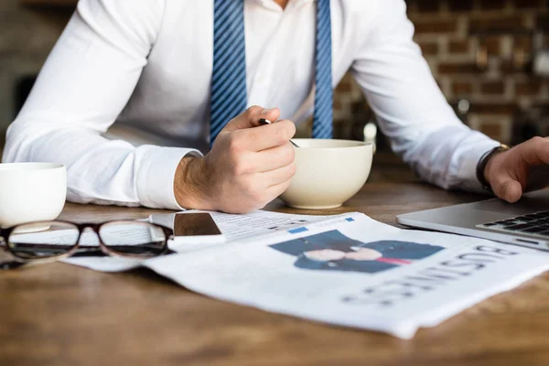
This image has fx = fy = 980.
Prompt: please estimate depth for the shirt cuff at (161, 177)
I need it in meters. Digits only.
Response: 1.27

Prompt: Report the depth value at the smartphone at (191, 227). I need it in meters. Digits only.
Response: 1.09

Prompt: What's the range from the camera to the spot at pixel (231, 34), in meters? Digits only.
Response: 1.57

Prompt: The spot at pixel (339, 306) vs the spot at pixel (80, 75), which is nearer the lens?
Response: spot at pixel (339, 306)

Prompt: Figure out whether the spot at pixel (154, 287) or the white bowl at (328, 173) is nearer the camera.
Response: spot at pixel (154, 287)

